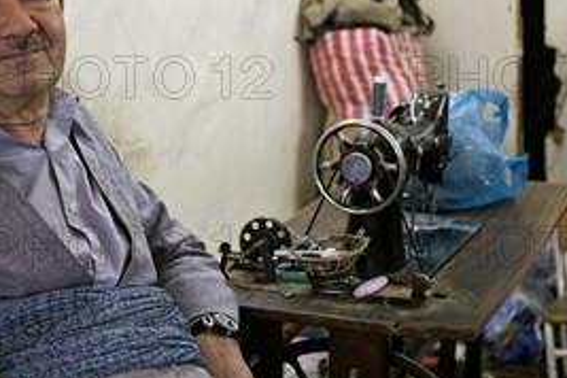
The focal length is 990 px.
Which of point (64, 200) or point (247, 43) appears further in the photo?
point (247, 43)

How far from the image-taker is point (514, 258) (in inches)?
97.6

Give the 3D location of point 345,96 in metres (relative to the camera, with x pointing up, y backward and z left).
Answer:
(0.41, -4.40, -0.27)

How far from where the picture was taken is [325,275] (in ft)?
7.35

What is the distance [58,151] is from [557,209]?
5.15 feet

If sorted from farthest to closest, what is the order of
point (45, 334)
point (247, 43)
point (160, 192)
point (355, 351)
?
1. point (247, 43)
2. point (160, 192)
3. point (355, 351)
4. point (45, 334)

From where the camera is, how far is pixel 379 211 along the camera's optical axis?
7.44ft

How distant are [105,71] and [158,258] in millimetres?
900

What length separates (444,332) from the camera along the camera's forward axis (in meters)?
2.01

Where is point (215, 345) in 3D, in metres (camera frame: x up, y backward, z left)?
(-0.32, -2.02, 0.14)

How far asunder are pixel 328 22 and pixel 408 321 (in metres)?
2.55

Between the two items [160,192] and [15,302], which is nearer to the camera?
[15,302]

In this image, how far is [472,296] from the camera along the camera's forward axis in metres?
2.21

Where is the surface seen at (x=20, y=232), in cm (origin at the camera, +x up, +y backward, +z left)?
(-8, -172, 47)

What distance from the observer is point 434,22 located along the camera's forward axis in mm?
5174

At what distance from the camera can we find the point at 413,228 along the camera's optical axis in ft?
8.49

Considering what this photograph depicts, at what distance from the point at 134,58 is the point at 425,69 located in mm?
2378

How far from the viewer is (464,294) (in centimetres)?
222

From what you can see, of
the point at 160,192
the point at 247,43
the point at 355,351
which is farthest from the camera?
the point at 247,43

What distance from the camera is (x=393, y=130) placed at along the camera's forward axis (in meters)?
2.43

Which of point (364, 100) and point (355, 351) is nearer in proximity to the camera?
point (355, 351)

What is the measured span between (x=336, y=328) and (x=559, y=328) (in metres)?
2.15

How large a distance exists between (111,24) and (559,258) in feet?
6.92
